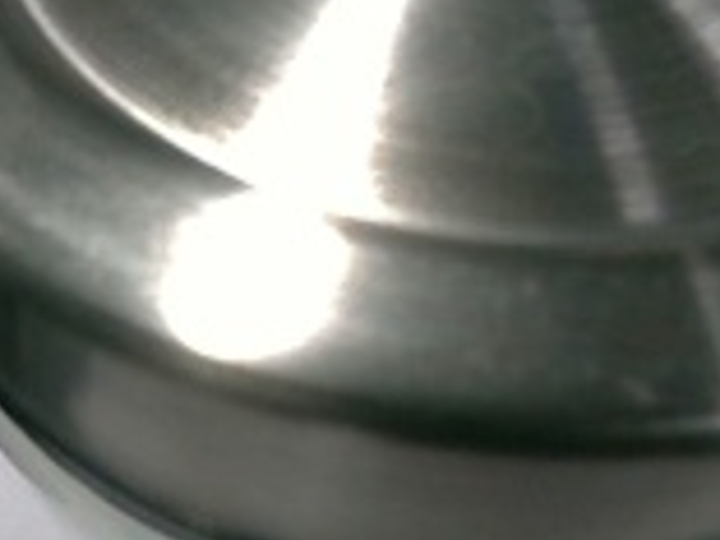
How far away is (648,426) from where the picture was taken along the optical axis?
0.170ft

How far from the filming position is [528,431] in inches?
2.06

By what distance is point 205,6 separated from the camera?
0.068 m

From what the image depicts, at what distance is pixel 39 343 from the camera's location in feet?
0.197

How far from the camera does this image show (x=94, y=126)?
6.1 cm

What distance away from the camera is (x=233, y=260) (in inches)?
2.18

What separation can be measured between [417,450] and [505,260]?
11 mm

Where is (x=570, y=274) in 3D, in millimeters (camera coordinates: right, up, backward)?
(11, 0, -55)

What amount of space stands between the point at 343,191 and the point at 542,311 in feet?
0.050

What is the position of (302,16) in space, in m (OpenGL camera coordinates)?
(-0.004, 0.017, -0.067)

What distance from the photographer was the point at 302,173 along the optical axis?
6.3 centimetres

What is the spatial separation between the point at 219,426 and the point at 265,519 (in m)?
0.010

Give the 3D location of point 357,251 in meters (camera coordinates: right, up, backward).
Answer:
(0.000, 0.001, -0.056)

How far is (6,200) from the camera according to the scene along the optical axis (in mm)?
58

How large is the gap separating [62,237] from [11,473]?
18.3 centimetres

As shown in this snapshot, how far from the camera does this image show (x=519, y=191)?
6.1 cm
